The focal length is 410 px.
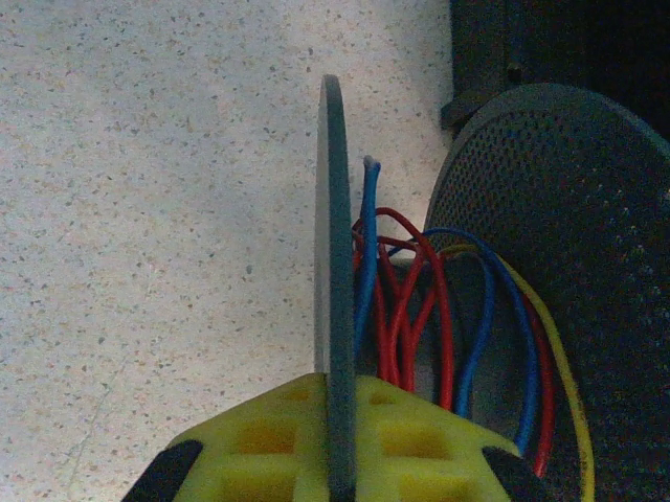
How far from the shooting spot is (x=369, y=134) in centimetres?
26.1

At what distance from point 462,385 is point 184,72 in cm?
23.1

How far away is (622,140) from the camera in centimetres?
8.8

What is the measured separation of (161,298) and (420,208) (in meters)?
0.17

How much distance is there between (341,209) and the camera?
64 mm

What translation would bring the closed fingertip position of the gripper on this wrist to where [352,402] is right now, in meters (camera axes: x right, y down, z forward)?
(0.001, -0.014, -0.039)

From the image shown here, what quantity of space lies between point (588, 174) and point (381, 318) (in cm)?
6.2

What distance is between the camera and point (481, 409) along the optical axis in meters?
0.11

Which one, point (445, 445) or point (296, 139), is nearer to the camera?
point (445, 445)

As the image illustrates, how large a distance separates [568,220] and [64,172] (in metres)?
0.26

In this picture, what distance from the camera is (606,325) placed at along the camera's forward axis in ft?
0.31

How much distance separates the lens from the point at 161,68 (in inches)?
9.45

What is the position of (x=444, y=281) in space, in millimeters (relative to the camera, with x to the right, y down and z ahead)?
(31, 9, 117)

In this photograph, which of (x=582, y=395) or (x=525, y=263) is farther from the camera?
(x=525, y=263)

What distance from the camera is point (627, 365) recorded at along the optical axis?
8.8cm

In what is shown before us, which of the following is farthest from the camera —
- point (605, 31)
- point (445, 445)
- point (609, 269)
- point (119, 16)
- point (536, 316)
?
point (605, 31)

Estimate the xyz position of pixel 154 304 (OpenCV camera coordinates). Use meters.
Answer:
(-0.108, 0.033, 0.243)

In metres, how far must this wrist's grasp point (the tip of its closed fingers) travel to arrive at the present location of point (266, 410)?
0.03

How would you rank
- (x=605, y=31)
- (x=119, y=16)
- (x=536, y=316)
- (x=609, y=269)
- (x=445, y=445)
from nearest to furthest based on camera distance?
(x=445, y=445) → (x=609, y=269) → (x=536, y=316) → (x=119, y=16) → (x=605, y=31)

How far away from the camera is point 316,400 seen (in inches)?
3.05

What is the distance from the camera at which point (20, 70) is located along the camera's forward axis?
228mm

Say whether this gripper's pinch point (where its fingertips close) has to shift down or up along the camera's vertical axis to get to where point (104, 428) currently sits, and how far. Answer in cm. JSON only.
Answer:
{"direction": "down", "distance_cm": 7.2}

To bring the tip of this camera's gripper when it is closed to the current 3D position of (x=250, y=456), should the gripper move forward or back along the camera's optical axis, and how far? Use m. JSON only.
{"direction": "back", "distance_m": 0.033}

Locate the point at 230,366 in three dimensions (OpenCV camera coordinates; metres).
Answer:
(-0.064, 0.072, 0.251)

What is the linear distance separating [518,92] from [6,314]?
27.9cm

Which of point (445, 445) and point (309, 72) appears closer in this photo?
point (445, 445)
